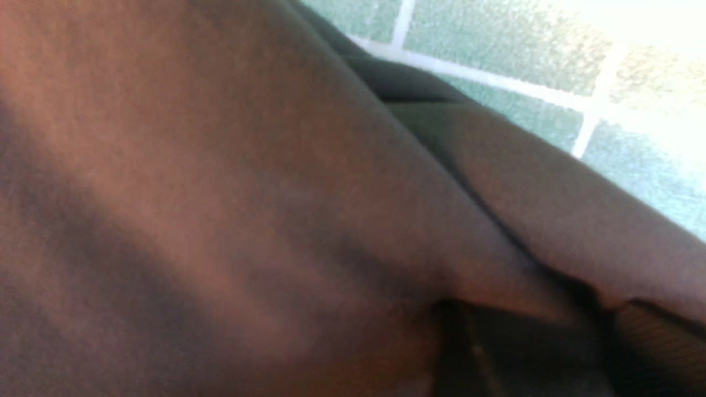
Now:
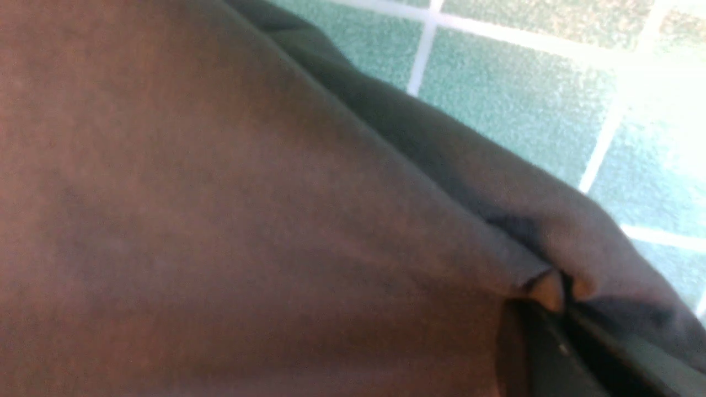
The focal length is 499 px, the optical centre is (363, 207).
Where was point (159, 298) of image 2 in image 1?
[305, 358]
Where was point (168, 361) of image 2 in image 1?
out of view
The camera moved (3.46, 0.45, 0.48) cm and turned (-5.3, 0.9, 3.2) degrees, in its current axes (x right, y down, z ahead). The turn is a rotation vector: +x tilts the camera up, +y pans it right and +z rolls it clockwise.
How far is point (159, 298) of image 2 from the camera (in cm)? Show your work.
Same point in image 1: (305, 358)
Lens distortion: small
Without the rotation = (305, 358) rotated by (5.3, -0.9, -3.2) degrees = (306, 312)
Shift in x = 306 - 159 = 147 px
Pixels from centre = 306 - 363 = -57 px
Depth = (focal length · move right - pixels from centre · move ahead) / shift = (499 · 3.46 - (-57) · 0.48) / 147 = (1726.54 - (-27.36)) / 147 = 1753.9 / 147 = 11.9 cm
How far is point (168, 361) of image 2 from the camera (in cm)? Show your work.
Same point in image 1: out of view, so can't triangulate
Depth ≈ 12.6 cm
